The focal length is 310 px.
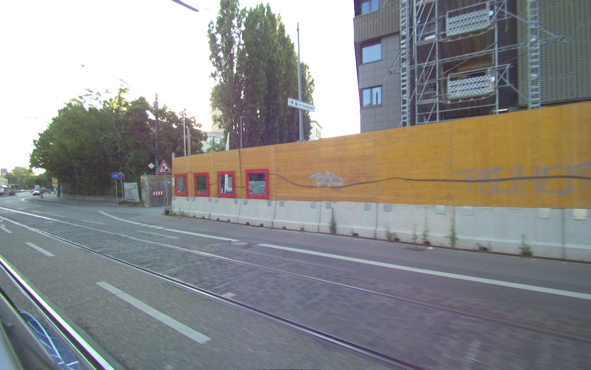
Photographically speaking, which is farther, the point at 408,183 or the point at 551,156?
the point at 408,183

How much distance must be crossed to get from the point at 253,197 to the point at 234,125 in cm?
2401

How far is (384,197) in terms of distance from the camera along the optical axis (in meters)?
8.60

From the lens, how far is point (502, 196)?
22.3 feet

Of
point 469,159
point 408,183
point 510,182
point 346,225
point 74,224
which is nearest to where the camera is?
point 510,182

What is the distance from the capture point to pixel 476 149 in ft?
22.9

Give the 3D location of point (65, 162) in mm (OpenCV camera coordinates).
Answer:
(-29770, -2766, 40562)

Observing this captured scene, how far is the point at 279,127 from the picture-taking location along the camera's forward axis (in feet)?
157

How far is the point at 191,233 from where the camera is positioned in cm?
1035

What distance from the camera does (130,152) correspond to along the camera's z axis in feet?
93.2

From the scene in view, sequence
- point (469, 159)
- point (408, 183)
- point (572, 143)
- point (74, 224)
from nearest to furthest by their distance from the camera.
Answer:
point (572, 143), point (469, 159), point (408, 183), point (74, 224)

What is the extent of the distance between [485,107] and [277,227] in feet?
45.1

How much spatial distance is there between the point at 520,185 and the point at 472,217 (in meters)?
1.14

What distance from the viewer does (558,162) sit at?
6122 mm

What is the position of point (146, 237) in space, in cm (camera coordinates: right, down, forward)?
(-456, 163, 971)

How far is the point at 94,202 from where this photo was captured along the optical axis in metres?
38.2

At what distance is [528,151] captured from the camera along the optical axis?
6.41 meters

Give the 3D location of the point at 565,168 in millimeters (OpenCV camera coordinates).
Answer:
(5440, -303, 6073)

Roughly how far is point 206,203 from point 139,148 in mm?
17973

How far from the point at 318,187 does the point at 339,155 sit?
51.6 inches

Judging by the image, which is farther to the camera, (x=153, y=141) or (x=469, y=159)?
(x=153, y=141)

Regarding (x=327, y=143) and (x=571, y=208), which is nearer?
(x=571, y=208)

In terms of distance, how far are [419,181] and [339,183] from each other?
7.91ft
